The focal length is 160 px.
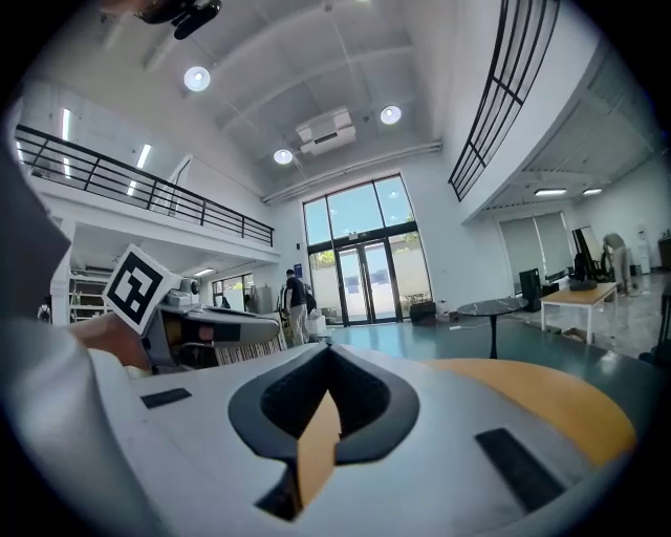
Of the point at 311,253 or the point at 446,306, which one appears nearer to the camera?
the point at 446,306

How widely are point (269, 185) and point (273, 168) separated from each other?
2.174 ft

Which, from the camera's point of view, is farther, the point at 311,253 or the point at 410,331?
the point at 311,253

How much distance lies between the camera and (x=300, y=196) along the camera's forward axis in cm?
495.0

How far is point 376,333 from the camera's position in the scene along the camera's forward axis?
3353 millimetres

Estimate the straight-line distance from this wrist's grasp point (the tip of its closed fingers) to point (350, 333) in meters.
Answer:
3.904

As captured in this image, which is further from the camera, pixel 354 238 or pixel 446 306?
pixel 354 238

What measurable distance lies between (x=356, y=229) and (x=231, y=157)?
4270mm

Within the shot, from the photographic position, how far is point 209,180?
10.489ft

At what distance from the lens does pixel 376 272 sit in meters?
4.190

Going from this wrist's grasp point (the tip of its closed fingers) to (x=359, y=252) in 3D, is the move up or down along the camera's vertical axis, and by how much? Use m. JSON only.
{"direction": "up", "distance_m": 0.579}

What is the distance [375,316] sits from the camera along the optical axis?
4102 millimetres

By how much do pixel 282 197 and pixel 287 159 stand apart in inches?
59.59

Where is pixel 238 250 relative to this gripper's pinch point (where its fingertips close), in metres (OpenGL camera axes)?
(-2.299, 0.566, -3.461)

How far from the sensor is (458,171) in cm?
275.5

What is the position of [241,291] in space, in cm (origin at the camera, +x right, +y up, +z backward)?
(-347.4, -77.8, -559.7)

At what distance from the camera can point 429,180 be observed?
3555 millimetres

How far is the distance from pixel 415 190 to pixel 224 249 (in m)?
5.013

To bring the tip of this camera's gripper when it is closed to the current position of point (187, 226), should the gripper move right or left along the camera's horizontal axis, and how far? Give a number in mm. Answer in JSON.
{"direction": "left", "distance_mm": 2738}

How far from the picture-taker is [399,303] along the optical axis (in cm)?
389.6

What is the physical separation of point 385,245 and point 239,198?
4.458m

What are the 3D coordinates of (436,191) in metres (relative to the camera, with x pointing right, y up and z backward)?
(2.767, 2.101, -3.479)

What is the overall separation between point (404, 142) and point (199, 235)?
568.2 cm

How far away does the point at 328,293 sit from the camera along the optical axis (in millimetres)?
4589

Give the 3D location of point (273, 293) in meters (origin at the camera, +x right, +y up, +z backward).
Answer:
(-1.905, -0.724, -4.929)
